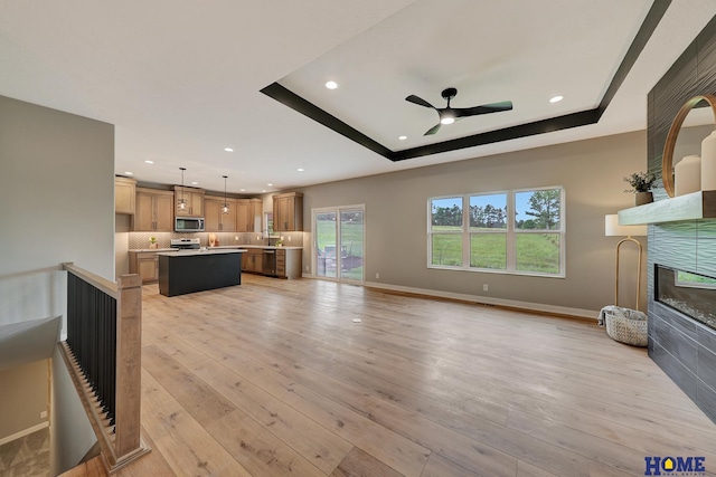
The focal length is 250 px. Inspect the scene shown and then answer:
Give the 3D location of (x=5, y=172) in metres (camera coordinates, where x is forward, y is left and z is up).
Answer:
(2.58, 3.60, 0.67)

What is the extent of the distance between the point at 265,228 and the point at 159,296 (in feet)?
13.9

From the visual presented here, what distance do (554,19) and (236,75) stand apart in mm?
2689

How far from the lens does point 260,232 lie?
9.25 metres

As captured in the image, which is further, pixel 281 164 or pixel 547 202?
pixel 281 164

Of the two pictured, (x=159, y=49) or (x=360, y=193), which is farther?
(x=360, y=193)

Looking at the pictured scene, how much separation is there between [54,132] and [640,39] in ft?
19.1

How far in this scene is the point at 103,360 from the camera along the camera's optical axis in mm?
1853

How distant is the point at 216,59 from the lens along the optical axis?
2.15m

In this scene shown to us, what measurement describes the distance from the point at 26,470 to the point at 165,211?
5.71 metres

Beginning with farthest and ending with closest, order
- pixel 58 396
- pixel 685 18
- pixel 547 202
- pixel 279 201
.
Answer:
pixel 279 201 > pixel 547 202 > pixel 58 396 > pixel 685 18

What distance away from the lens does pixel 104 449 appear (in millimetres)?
1529

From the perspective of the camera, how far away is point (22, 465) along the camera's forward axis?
10.0ft

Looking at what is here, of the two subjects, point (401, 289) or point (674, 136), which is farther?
point (401, 289)

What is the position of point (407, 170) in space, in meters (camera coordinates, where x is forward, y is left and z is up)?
(5.86, -1.16, 1.58)

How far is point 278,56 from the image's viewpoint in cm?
210

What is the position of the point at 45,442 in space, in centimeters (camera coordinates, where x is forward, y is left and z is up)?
(348, 430, -282)

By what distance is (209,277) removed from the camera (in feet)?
19.3

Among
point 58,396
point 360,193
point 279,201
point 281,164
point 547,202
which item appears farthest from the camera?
point 279,201

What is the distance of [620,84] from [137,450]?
16.3 feet

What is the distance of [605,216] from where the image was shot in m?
3.70

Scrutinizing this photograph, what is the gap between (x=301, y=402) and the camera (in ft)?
6.47

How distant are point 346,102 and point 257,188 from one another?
5.82 meters
